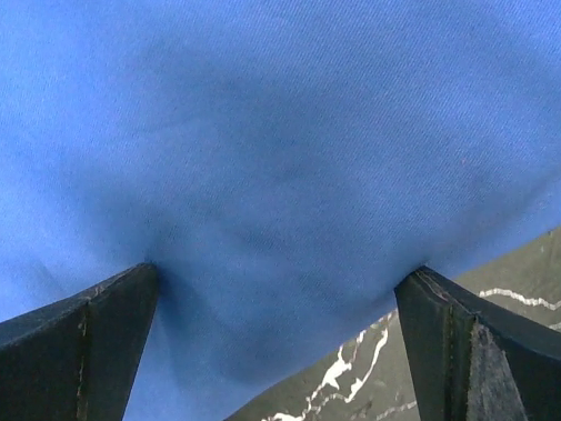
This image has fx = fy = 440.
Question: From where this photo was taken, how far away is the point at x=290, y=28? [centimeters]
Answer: 12.1 cm

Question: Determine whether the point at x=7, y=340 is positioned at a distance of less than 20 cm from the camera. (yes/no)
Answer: yes

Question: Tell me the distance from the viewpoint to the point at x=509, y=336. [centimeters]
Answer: 7.7 cm

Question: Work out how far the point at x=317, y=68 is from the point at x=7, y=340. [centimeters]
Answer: 9.8 cm

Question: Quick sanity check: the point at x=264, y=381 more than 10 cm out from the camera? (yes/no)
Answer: yes

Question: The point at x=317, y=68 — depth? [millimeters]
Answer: 124 mm

